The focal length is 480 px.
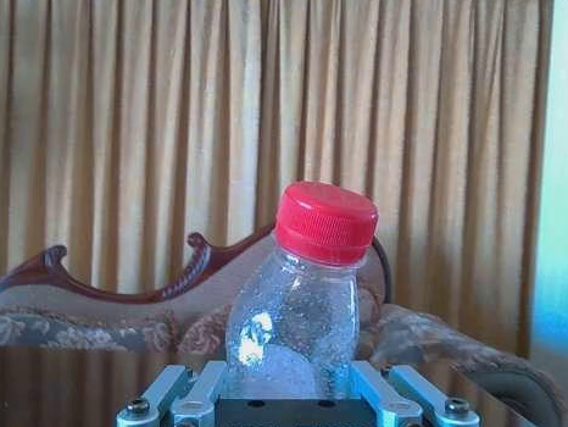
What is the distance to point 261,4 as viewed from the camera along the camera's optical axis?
2511 millimetres

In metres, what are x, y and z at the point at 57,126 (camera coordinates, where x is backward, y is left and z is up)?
(-2.396, 1.152, 0.445)

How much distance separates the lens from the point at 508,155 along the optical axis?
265.0 cm

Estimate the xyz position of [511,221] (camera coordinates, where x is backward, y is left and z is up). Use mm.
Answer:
(-2623, -1217, -46)

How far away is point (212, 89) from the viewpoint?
97.14 inches

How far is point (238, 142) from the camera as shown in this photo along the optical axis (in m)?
2.464

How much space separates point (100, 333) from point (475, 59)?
2.328 m

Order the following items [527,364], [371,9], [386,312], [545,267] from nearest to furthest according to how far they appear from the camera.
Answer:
[527,364], [386,312], [545,267], [371,9]

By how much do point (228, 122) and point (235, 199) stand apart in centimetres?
40.1

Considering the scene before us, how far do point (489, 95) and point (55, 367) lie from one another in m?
2.629

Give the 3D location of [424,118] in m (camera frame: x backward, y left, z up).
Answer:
(-2.615, -0.744, 0.498)

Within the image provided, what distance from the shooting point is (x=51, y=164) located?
2391mm

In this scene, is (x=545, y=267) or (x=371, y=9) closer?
(x=545, y=267)

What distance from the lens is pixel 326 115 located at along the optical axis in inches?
100.97

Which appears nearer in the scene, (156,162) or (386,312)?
(386,312)

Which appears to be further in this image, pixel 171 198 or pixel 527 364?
pixel 171 198

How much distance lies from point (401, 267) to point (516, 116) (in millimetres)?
1018

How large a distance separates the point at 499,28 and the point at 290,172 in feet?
4.504

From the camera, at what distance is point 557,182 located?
2.129m

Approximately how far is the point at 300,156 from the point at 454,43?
1.023 meters

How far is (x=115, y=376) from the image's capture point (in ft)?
2.005

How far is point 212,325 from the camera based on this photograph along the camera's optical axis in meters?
1.641

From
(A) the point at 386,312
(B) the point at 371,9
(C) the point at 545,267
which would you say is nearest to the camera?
(A) the point at 386,312
